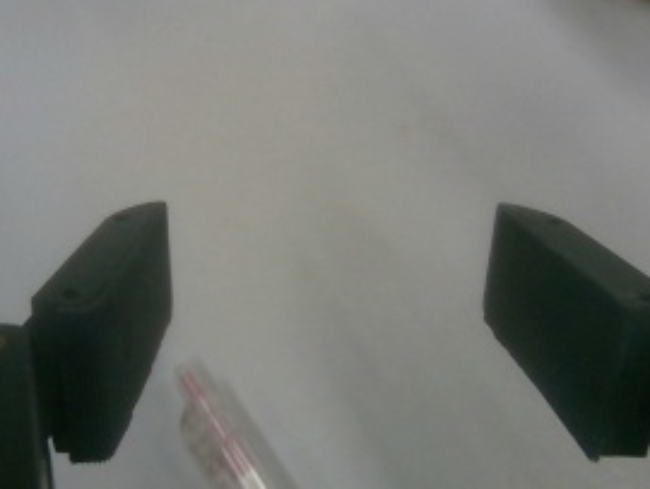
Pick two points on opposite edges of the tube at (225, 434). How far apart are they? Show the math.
Actual size: about 2.1 cm
Edge pixels: (194, 456), (250, 418)
Size in the image = sqrt((250 - 194)^2 + (456 - 418)^2) = 68 px
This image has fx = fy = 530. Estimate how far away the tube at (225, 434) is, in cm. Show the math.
Distance from the camera = focal length * actual size / size in the image = 530 * 2.1 / 68 = 16.4 cm
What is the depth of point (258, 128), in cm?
20.8
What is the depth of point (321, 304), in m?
0.180
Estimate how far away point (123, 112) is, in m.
0.217
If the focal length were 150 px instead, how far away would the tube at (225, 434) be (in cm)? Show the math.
Distance from the camera = focal length * actual size / size in the image = 150 * 2.1 / 68 = 4.6 cm
